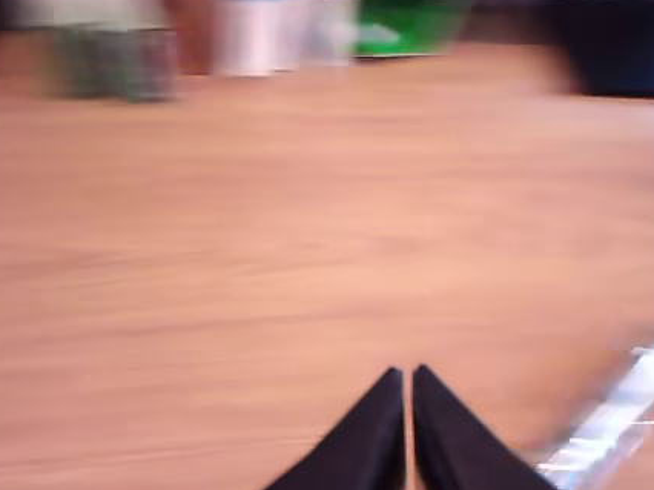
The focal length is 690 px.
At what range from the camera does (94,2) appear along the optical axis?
0.434m

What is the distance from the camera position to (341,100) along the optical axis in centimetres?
45.7

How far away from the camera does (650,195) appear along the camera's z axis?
38.4 cm

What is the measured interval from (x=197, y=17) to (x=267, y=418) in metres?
0.292

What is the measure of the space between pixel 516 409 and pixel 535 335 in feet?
0.140

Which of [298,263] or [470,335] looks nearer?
[470,335]

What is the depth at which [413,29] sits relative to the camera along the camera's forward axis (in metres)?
0.514

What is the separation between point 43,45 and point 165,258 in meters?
0.252

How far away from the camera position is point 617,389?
27.3cm

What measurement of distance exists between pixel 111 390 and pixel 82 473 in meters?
0.035

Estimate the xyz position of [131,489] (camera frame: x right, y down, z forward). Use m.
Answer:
(-0.064, 0.081, 0.238)

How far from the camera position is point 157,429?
0.840 ft

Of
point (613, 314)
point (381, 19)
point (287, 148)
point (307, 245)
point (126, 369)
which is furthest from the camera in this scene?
point (381, 19)

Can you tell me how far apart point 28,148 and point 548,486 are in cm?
37.2

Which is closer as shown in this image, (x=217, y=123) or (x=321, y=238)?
(x=321, y=238)

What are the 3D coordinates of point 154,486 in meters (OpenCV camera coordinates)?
(-0.057, 0.080, 0.239)

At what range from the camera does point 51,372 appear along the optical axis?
10.83 inches

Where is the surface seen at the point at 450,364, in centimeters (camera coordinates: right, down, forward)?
(5.1, 4.9, 28.1)

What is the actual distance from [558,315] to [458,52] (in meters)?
0.285

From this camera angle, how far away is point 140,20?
43.0cm

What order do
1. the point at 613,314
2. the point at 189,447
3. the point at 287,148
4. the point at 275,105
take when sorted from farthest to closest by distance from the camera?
the point at 275,105 > the point at 287,148 > the point at 613,314 > the point at 189,447

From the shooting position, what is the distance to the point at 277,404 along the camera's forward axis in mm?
265

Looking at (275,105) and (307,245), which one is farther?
(275,105)
